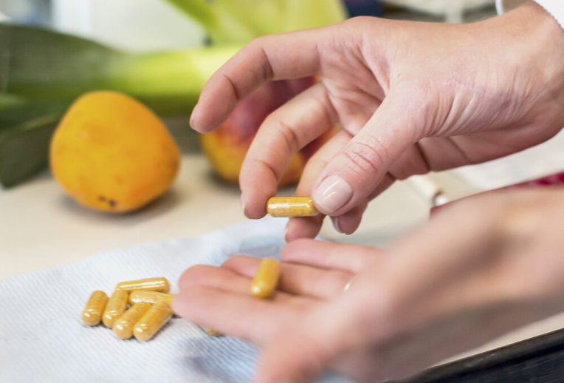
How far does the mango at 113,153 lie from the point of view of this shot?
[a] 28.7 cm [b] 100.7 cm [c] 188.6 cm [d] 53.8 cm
[d] 53.8 cm
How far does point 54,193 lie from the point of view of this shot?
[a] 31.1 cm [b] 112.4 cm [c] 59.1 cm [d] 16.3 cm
[c] 59.1 cm
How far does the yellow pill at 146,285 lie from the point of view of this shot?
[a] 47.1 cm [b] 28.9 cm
[a] 47.1 cm
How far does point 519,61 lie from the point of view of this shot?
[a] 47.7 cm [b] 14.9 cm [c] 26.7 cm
[a] 47.7 cm
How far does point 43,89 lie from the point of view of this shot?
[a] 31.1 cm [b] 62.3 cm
[b] 62.3 cm
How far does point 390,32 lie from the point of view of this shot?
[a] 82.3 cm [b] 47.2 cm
[b] 47.2 cm
